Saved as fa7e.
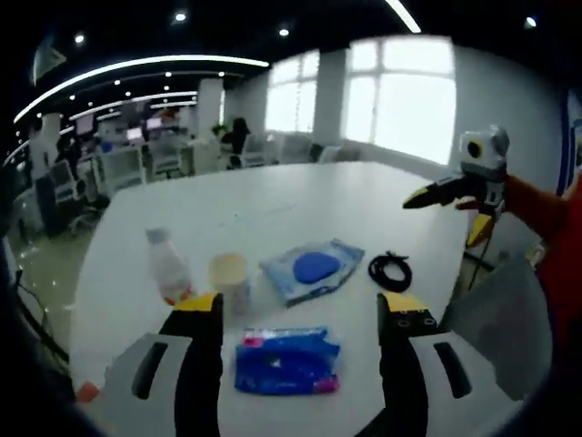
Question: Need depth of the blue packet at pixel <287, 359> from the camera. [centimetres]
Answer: 18.9

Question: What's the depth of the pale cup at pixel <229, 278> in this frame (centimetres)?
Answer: 24.5

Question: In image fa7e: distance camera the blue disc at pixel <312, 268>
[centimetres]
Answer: 37.8

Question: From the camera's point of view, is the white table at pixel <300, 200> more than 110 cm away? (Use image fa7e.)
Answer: Nope.

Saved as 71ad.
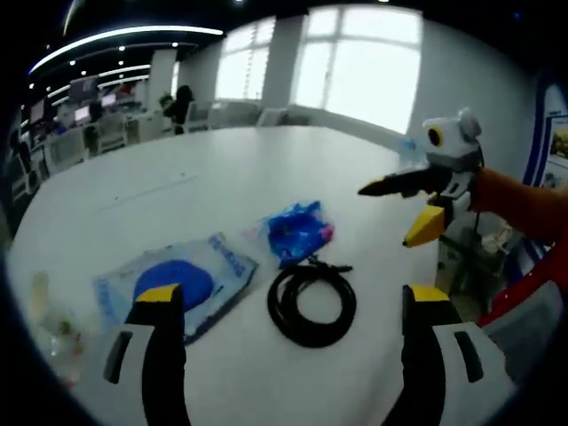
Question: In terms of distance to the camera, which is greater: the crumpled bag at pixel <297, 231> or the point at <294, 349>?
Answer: crumpled bag at pixel <297, 231>

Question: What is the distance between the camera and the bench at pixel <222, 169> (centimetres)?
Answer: 50.8

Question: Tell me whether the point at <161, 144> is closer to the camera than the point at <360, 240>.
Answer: Nope.

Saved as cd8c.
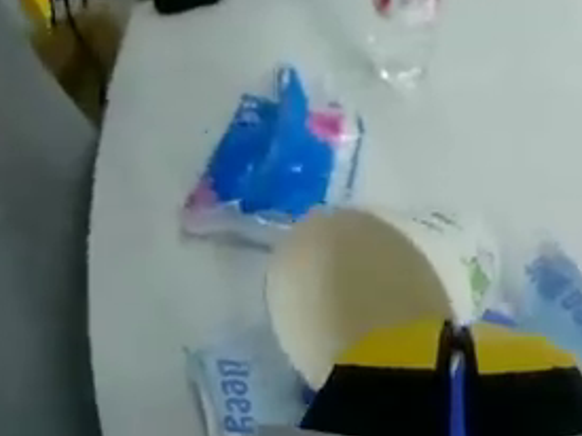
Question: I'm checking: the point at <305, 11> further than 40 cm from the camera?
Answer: Yep.

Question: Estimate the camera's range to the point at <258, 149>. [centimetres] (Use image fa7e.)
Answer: 280.8

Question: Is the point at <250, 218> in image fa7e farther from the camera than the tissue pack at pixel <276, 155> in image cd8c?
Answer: Yep.

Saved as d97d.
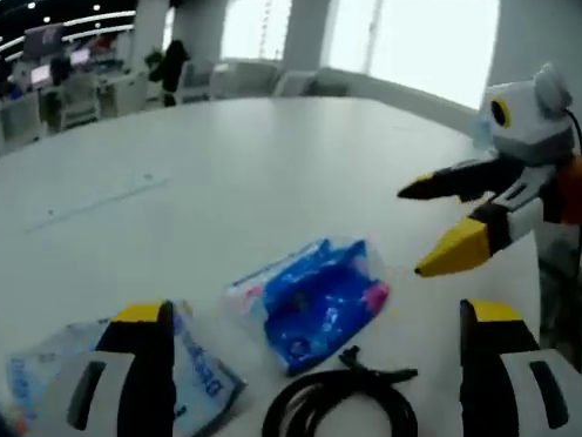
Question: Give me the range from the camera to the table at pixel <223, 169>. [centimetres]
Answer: 43.1

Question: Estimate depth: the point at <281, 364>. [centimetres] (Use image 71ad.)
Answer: 13.7

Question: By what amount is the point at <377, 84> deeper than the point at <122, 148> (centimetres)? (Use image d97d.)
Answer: 157.7

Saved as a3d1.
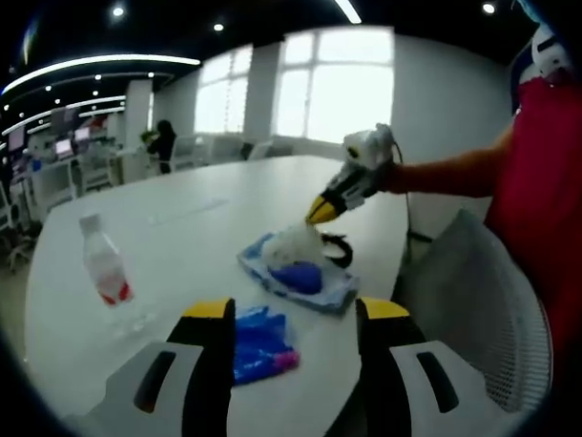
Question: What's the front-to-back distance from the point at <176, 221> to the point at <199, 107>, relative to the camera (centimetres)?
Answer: 320.6

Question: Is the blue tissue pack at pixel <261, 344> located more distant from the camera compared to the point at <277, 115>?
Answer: Nope.

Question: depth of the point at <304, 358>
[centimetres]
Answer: 21.2

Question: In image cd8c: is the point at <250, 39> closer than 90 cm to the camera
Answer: Yep.

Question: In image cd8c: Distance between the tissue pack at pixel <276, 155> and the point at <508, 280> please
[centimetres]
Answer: 16.3

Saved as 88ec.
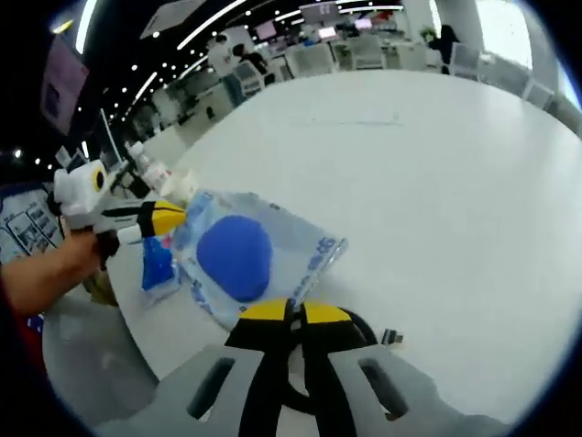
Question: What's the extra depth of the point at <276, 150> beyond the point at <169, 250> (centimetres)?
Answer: 9.0

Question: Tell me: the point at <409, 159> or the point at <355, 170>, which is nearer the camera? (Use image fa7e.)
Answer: point at <355, 170>

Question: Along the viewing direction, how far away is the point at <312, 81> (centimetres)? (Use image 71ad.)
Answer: 225.1

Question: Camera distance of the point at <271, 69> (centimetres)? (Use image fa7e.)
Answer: 378.9

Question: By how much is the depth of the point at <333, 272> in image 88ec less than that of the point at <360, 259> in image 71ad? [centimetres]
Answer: 9.3

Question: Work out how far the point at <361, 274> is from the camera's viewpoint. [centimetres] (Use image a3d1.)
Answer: 38.1

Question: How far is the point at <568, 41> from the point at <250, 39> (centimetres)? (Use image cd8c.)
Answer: 36.6

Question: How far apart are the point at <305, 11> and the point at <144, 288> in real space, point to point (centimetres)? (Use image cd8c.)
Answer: 38.0

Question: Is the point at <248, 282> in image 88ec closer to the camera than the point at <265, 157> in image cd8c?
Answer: Yep.

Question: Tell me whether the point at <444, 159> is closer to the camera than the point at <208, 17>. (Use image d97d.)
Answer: Yep.

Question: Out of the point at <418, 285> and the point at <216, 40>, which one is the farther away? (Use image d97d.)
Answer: point at <216, 40>

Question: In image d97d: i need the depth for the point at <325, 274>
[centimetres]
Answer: 21.8

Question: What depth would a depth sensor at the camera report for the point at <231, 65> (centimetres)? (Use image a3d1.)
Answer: 296.7

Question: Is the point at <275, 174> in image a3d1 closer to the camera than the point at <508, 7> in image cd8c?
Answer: Nope.

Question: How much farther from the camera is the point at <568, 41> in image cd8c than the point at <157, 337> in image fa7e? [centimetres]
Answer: 35.6

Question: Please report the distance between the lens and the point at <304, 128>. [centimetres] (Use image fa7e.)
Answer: 345.2

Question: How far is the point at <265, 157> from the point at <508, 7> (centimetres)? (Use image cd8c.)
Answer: 40.9

